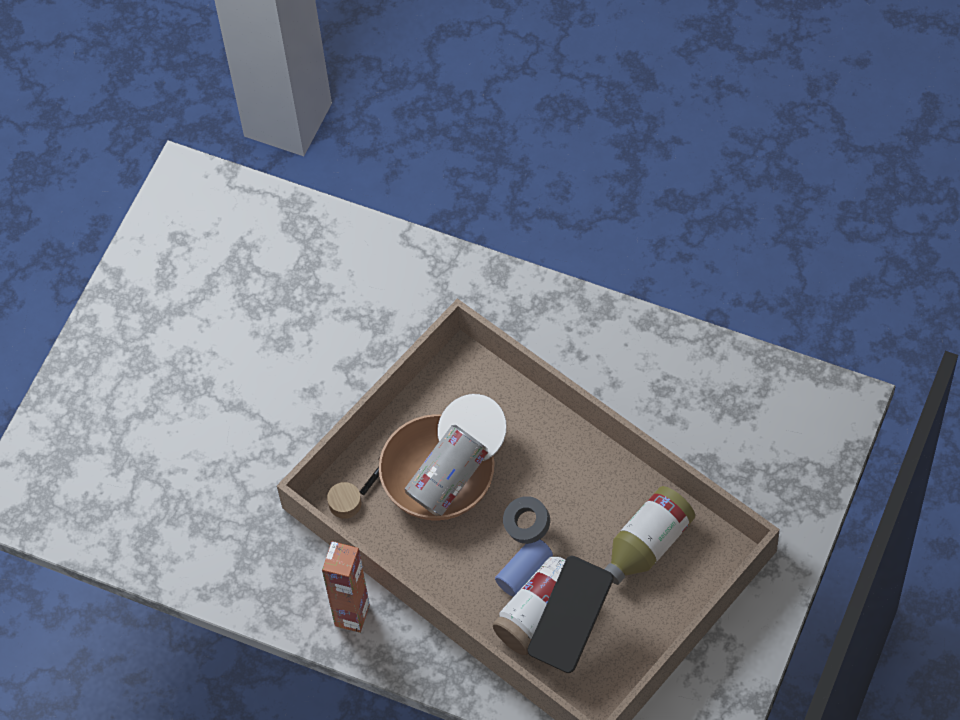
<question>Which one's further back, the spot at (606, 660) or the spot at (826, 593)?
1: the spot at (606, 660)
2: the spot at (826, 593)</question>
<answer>2</answer>
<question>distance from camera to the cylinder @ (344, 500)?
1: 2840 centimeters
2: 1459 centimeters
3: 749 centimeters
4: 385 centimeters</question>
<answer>4</answer>
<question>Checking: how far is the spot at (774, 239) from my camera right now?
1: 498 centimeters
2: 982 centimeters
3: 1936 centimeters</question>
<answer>1</answer>
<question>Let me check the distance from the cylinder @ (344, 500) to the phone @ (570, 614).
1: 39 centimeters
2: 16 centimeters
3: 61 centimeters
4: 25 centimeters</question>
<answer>1</answer>
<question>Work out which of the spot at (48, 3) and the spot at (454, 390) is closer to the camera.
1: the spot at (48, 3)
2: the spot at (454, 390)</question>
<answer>2</answer>
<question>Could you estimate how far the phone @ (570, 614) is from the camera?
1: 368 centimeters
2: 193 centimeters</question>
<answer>1</answer>
